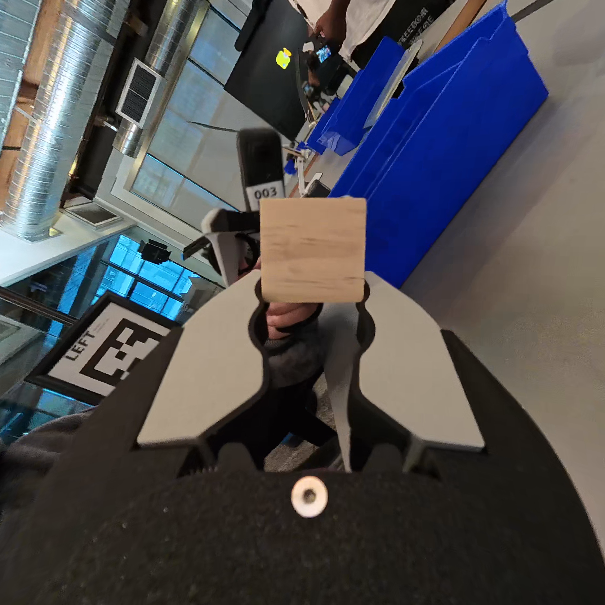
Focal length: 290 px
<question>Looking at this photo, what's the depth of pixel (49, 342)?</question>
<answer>3.60 metres.</answer>
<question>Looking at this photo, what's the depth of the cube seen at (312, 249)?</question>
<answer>0.10 metres.</answer>
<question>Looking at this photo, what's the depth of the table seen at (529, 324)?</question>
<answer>0.20 metres.</answer>
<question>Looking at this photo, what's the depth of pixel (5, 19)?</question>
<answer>1.92 metres.</answer>
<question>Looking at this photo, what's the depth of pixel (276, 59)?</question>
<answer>3.23 metres.</answer>
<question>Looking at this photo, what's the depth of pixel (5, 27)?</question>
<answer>1.94 metres.</answer>
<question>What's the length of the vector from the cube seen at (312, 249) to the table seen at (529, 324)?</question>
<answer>0.19 metres.</answer>
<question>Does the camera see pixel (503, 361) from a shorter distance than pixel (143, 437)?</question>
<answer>No.</answer>
